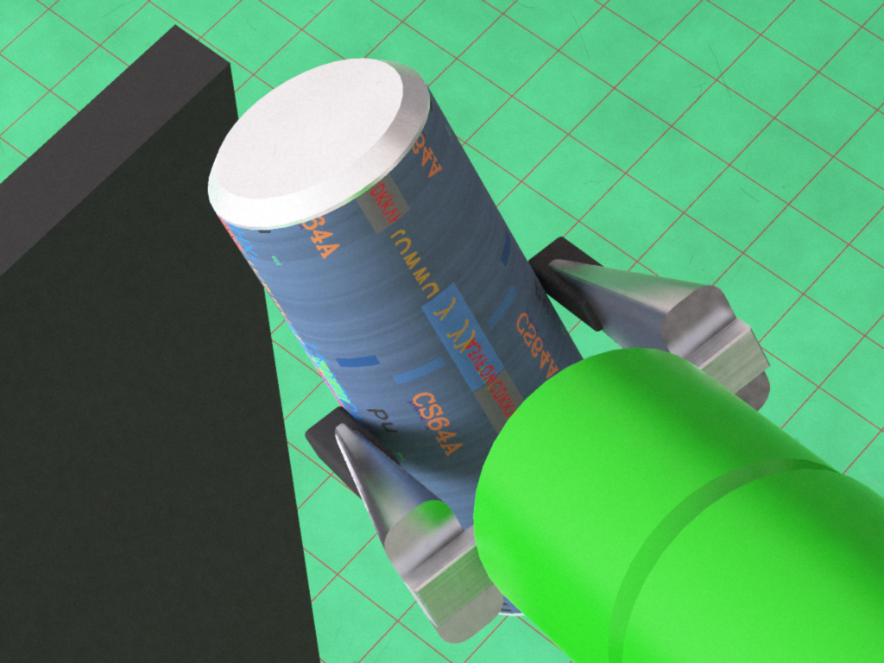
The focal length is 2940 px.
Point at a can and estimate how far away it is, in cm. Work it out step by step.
Position in the image: (391, 266)
Opposite edges: (306, 350), (505, 222)
Size in pixels = √((505 - 306)² + (350 - 222)²) = 237 px
True size ≈ 5.2 cm
Depth = focal length · true size / size in pixels = 2940 · 5.2 / 237 = 64.5 cm
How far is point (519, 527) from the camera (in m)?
0.578
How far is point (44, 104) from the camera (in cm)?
185.0
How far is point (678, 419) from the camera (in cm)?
56.7
